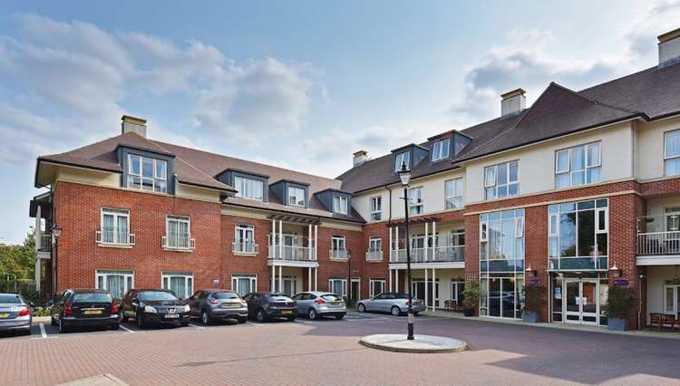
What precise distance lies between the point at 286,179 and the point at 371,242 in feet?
22.5

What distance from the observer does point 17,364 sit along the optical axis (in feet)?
30.5

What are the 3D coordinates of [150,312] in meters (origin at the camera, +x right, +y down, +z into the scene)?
(-6.04, 3.81, 15.43)

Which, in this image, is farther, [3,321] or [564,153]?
[564,153]

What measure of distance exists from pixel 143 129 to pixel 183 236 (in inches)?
269

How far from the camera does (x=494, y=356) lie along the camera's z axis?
1134 cm

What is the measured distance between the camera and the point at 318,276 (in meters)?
28.4

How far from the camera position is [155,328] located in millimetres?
15891

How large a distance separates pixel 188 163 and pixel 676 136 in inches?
863

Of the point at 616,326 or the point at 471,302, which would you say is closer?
the point at 616,326

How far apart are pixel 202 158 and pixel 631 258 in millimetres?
21583

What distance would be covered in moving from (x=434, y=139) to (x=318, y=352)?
1932 centimetres

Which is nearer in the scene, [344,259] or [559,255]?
[559,255]

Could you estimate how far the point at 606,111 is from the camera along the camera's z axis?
1902 centimetres

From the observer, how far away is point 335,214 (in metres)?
29.9

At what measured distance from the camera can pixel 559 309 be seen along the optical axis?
19.8m

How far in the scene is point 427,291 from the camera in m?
27.2

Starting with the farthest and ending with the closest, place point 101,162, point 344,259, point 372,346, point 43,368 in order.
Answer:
point 344,259
point 101,162
point 372,346
point 43,368

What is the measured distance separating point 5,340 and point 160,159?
1111 centimetres

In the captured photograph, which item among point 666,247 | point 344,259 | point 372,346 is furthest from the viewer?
point 344,259

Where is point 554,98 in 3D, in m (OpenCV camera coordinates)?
(9.75, -4.31, 21.95)

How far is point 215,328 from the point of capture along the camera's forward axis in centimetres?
1625

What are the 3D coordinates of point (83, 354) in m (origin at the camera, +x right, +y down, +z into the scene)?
(-5.58, 3.52, 10.51)
